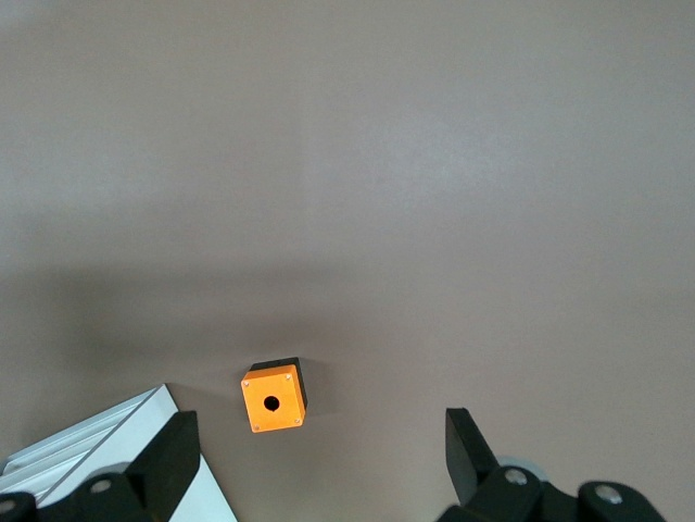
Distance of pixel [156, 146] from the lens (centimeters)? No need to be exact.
about 59 centimeters
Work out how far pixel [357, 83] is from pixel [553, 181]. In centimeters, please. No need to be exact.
about 30 centimeters
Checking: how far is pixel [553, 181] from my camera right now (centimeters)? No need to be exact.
about 58 centimeters
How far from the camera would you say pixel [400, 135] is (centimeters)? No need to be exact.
about 58 centimeters
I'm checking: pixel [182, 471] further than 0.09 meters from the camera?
yes
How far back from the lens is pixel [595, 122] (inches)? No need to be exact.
about 22 inches
